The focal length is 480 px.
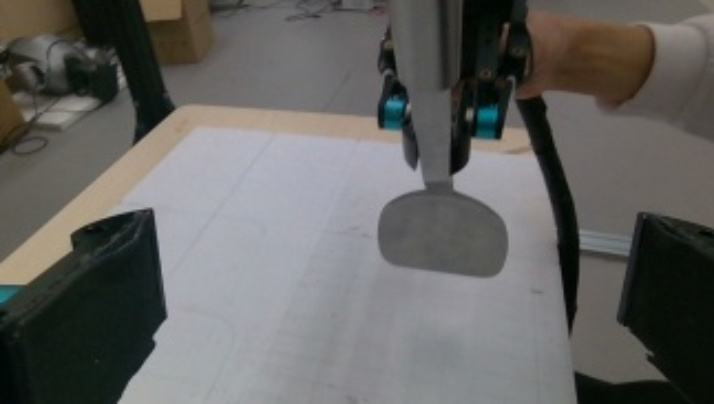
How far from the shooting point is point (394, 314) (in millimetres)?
429

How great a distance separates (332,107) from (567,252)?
1724 millimetres

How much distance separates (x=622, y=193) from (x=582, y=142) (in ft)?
1.050

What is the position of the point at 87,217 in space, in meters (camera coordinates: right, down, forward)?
(-0.322, 0.018, 0.561)

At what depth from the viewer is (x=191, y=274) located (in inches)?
18.76

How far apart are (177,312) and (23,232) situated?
1.397m

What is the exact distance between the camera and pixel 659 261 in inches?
3.31

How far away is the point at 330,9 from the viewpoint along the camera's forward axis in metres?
3.174

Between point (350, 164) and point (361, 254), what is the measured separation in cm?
16.8

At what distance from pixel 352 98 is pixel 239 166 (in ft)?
5.158

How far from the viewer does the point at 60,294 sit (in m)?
0.060

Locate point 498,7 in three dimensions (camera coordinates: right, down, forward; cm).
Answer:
(7.4, -10.2, 25.4)

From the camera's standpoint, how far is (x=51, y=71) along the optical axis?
2.128 metres

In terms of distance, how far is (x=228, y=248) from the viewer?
50.4cm

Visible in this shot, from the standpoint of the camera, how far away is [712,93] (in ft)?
1.058

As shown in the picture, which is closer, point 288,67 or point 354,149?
point 354,149

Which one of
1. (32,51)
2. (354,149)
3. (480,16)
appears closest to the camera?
(480,16)

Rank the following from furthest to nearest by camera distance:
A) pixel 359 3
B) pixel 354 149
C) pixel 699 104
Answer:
pixel 359 3 → pixel 354 149 → pixel 699 104

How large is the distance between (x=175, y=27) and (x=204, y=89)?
42.2 cm

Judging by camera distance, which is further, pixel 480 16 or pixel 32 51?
pixel 32 51

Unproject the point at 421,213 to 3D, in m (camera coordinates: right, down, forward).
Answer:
(0.039, 0.007, 0.296)

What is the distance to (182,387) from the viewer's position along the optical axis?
1.236 ft

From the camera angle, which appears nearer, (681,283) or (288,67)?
(681,283)
